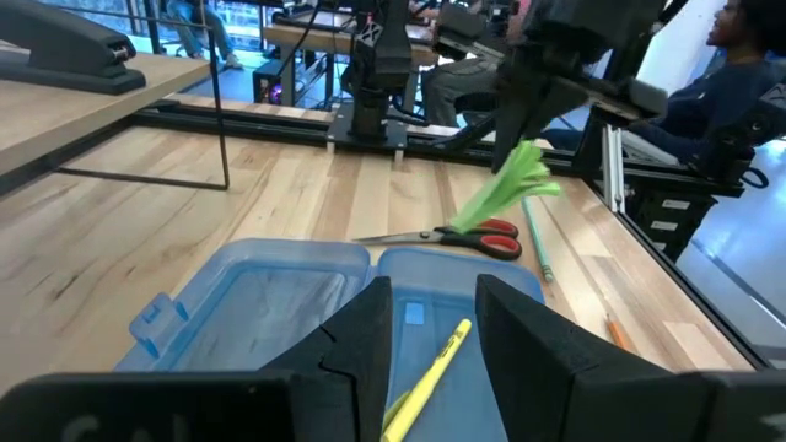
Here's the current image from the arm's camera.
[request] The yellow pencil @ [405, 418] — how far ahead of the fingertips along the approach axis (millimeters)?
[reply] 95 millimeters
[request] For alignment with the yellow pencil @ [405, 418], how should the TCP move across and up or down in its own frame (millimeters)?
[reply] 5 millimeters to the left, 142 millimeters down
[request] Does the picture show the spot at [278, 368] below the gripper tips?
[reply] yes
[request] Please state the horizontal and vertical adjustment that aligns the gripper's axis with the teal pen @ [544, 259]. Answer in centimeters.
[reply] 14.9 centimeters to the right, 12.7 centimeters down
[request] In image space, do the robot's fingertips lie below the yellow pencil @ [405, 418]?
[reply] no
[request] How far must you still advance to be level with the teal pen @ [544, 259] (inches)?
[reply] 11.6 inches
